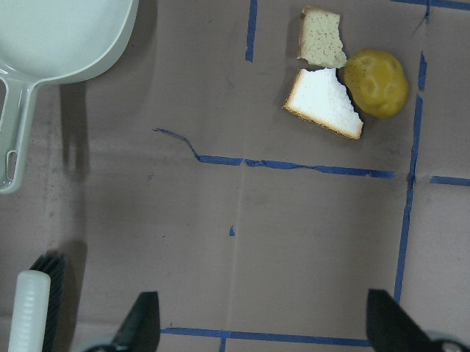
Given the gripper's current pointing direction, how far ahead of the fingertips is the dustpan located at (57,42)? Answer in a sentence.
The forward offset of the dustpan located at (57,42) from the gripper's fingertips along the approach axis is 30.5 cm.

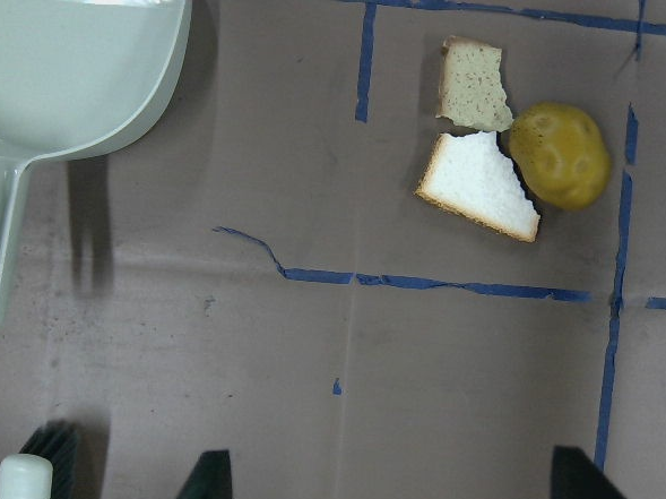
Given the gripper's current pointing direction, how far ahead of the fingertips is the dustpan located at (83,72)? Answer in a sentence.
The forward offset of the dustpan located at (83,72) from the gripper's fingertips along the approach axis is 29.9 cm.

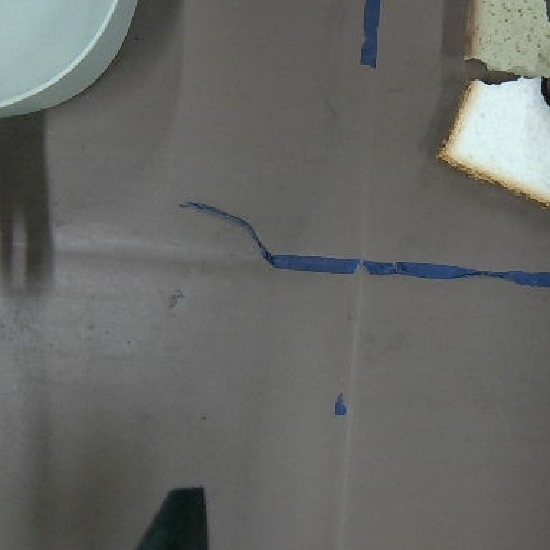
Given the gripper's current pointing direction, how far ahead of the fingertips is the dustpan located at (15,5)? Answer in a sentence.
The forward offset of the dustpan located at (15,5) from the gripper's fingertips along the approach axis is 29.6 cm.

